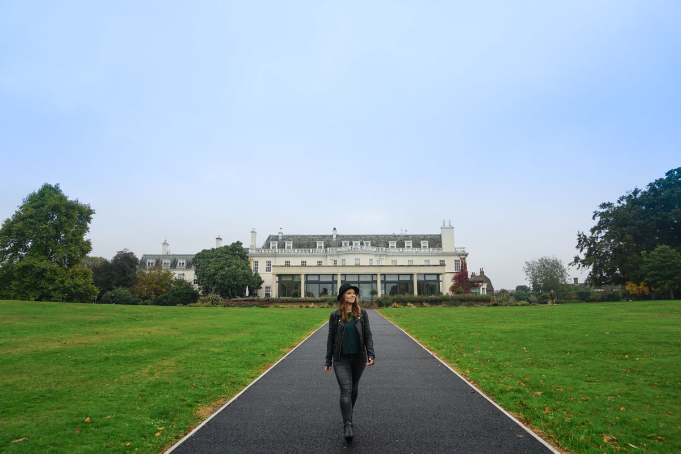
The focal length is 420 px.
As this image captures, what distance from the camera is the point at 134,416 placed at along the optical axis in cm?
696

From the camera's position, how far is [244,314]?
31.7m

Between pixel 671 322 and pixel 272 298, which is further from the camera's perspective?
pixel 272 298

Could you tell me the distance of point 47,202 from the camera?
4091cm

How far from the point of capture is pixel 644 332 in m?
16.0

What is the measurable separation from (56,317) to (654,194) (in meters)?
56.1

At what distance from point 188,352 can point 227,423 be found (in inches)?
290

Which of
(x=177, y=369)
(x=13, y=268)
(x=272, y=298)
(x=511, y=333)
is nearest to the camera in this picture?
(x=177, y=369)

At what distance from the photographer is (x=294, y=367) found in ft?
37.3

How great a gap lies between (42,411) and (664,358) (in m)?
14.5

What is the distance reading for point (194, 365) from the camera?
11359 millimetres

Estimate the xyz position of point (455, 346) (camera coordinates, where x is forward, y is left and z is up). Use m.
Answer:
(14.85, -4.11, -4.25)

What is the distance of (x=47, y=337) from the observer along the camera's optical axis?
615 inches

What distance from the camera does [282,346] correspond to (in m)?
15.6

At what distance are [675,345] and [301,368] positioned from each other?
1174 cm

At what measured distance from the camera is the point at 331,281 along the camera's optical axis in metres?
59.8

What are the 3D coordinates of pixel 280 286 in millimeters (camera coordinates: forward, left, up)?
(59000, 8458, -8458)

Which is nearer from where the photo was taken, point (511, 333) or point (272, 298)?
point (511, 333)

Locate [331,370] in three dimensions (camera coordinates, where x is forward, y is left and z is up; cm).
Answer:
(1152, 24, -395)

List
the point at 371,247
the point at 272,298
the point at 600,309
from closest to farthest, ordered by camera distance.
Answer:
the point at 600,309 → the point at 272,298 → the point at 371,247

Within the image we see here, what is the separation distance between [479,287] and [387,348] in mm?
59769

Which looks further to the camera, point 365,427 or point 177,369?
point 177,369

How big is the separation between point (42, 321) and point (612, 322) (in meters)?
28.2
